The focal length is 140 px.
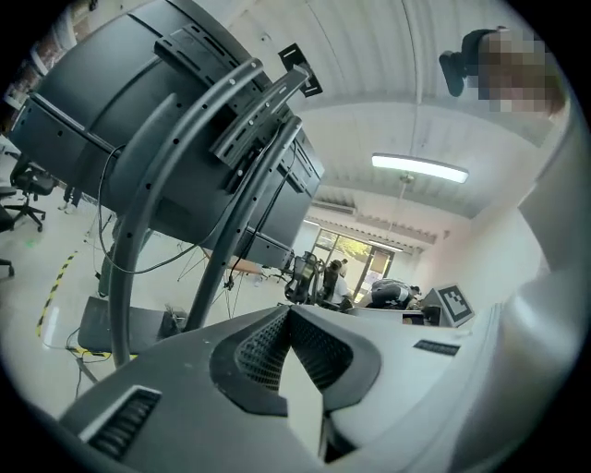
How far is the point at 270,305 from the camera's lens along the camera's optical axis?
2.471m

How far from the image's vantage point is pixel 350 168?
8.300ft

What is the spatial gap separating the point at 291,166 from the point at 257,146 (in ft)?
0.499

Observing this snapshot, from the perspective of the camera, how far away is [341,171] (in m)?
2.745

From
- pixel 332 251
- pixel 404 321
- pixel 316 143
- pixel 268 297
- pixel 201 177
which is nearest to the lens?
pixel 404 321

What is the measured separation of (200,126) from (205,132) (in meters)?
0.100

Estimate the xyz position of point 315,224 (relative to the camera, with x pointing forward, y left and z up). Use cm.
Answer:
(528.1, -84.5, 36.7)

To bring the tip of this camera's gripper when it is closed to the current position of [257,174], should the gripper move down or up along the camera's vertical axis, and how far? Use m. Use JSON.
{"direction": "up", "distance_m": 0.208}

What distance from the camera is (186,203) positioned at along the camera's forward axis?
0.953ft

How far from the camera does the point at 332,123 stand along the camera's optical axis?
1689mm

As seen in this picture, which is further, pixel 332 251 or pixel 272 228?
pixel 332 251

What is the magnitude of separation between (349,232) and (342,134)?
3.937 metres

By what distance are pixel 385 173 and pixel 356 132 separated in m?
0.996

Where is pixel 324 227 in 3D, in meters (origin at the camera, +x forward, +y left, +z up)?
(5.408, -1.236, 0.231)

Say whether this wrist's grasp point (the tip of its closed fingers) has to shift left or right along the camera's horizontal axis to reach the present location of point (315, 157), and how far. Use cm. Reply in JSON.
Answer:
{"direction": "right", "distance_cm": 12.5}

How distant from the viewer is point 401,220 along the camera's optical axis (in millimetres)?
3454

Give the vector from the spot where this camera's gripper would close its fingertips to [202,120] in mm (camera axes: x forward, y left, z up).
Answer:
(85, 183, 273)

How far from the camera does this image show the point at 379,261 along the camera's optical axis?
4668 millimetres

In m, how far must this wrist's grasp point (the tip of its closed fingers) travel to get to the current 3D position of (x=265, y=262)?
0.484

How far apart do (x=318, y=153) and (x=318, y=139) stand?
1.271 ft

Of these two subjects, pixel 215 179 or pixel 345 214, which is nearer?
pixel 215 179

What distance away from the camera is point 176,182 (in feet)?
0.851

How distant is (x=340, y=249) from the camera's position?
17.457 ft

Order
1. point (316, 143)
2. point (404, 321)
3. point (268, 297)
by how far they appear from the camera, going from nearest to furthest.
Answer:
point (404, 321)
point (316, 143)
point (268, 297)

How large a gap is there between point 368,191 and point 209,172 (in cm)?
306.8

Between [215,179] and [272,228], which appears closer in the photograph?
[215,179]

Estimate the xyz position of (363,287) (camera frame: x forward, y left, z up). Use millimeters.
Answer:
(4758, -2661, -2067)
